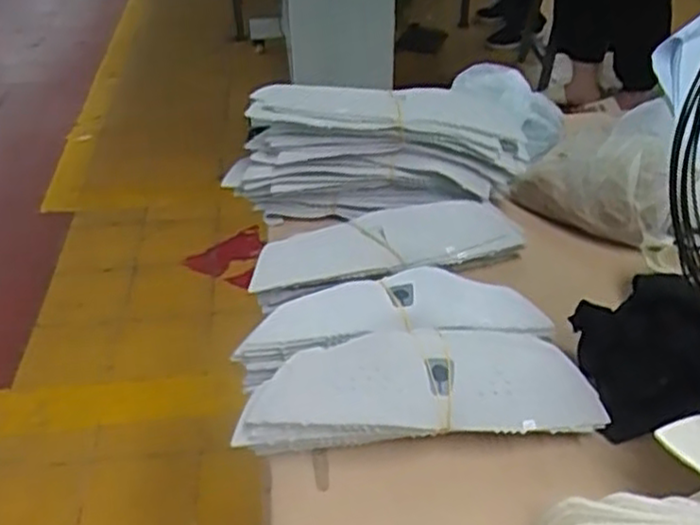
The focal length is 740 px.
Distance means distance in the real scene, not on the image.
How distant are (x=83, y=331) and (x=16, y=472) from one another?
1.157ft

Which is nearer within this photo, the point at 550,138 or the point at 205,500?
the point at 550,138

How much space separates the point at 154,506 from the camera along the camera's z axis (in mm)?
1294

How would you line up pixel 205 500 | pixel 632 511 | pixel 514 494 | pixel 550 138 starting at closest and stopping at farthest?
pixel 632 511 → pixel 514 494 → pixel 550 138 → pixel 205 500

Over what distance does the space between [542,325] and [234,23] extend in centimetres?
248.2

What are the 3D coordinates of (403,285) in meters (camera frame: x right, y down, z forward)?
(0.037, 0.016, 0.505)

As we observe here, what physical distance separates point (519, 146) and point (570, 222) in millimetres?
78

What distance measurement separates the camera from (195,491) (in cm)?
130.5

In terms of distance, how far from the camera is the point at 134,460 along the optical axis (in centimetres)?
131.1

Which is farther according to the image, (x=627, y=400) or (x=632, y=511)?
(x=627, y=400)

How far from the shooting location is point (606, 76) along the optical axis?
253.4cm

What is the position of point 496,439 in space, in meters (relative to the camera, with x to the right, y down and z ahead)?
(0.089, 0.107, 0.448)

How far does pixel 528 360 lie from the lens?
463 mm

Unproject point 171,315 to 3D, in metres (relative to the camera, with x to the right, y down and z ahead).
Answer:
(-0.401, 0.120, 1.664)

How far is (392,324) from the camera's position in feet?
1.557

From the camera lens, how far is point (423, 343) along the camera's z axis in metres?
0.458

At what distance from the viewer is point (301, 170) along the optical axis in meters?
0.607

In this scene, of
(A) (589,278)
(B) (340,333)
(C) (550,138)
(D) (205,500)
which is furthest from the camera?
(D) (205,500)

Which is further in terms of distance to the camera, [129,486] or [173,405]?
[173,405]

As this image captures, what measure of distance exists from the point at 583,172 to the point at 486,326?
21.4 cm

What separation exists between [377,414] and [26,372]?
4.271 ft

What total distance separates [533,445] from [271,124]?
32.6 centimetres

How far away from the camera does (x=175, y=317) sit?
5.440ft
